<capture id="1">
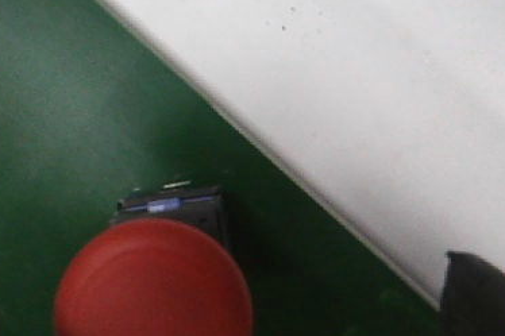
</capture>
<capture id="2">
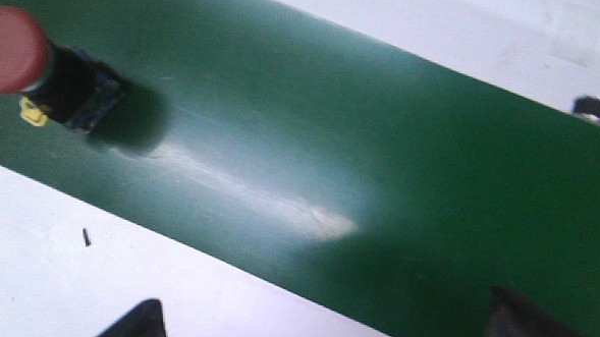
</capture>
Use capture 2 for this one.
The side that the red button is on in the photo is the left.
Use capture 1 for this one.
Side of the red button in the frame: left.
